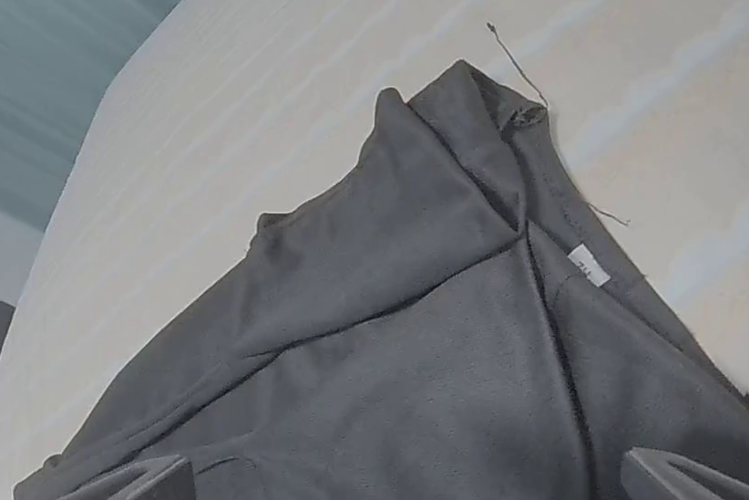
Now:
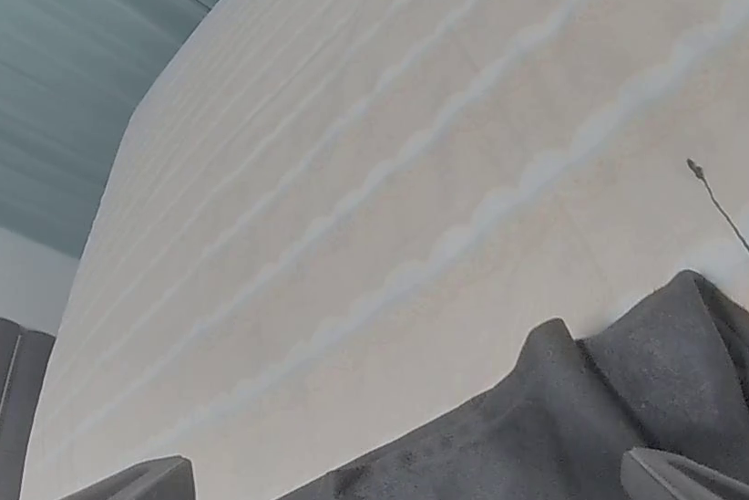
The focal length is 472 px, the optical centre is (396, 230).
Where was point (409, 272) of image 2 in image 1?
[328, 118]
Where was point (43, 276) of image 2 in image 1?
[5, 246]
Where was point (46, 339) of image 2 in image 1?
[6, 309]
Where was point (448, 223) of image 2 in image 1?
[355, 86]
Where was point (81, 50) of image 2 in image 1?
[63, 24]
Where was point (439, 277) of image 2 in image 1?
[346, 115]
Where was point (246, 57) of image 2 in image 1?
[223, 20]
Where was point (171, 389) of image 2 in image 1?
[145, 253]
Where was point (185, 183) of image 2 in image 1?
[165, 117]
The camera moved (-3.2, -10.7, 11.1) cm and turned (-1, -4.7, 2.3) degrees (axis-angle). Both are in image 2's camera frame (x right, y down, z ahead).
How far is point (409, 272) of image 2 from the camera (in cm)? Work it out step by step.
Match in image 1: (328, 118)
Lens distortion: small
With the camera's turn undone = (328, 118) rotated by (1, 4.7, -2.3) degrees = (362, 112)
Parallax in y = 112 − 272 = -160 px
Pixels from centre = 112 − 230 = -118 px
Depth = (focal length × move down − pixels from centre × move ahead) / parallax = (472 × (-10.7) − (-118) × 11.1) / (-160) = (-5050.4 − (-1309.8)) / (-160) = -3740.6 / (-160) = 23.4 cm
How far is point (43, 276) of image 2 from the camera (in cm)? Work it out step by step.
Match in image 1: (5, 246)
Lens distortion: too large to triangulate
Depth by eye ≈ 207.9 cm
